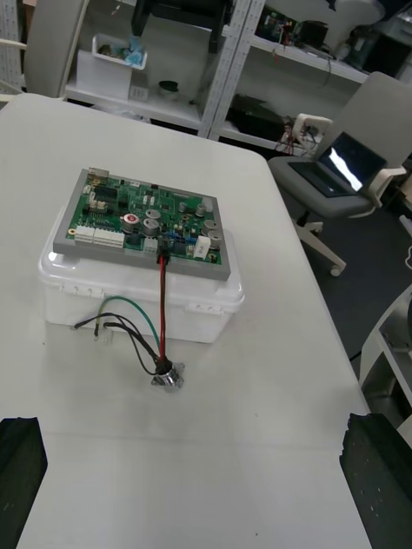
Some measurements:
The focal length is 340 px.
Which one is closer up, the board at x=144, y=227 or pixel x=302, y=17? the board at x=144, y=227
I want to know how far pixel x=54, y=538 is from the camera. (in cm) Roughly is fine. 29cm
So how far away from us is pixel x=380, y=286 in this picture? (in cm) Roughly is fine. 216cm
Give the depth of pixel x=49, y=401 relative to the camera. (in cm) Roughly is fine. 37cm
